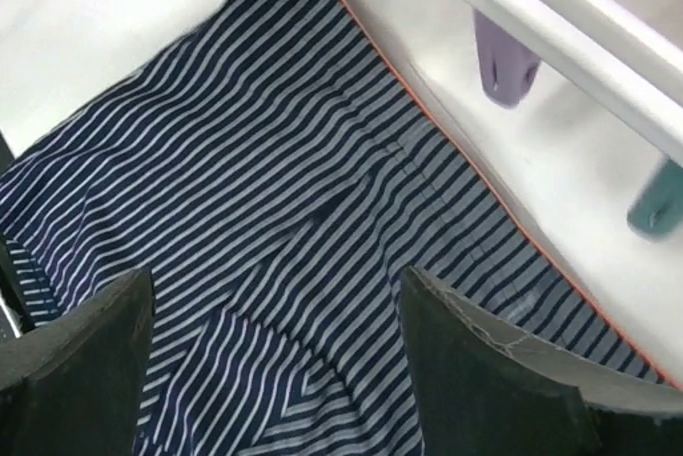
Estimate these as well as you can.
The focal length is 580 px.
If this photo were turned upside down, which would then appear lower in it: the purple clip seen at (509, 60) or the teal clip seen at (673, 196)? the purple clip
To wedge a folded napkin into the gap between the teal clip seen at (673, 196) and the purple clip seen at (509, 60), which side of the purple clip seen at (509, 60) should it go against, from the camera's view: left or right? right
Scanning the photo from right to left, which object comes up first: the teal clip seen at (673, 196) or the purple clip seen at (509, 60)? the teal clip
